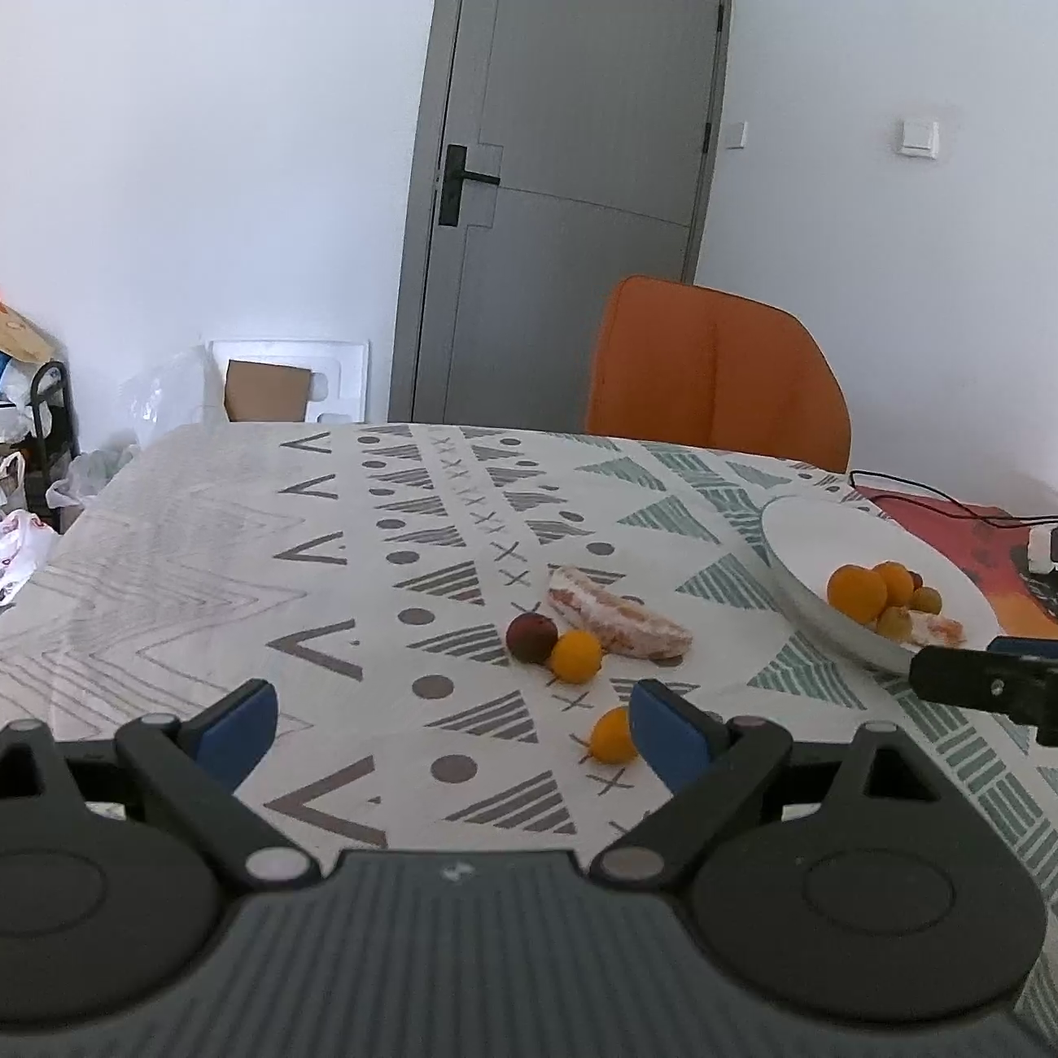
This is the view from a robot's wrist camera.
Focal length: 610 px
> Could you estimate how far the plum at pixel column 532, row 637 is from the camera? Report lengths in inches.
About 11.2 inches.
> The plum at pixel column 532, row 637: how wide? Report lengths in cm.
2.4 centimeters
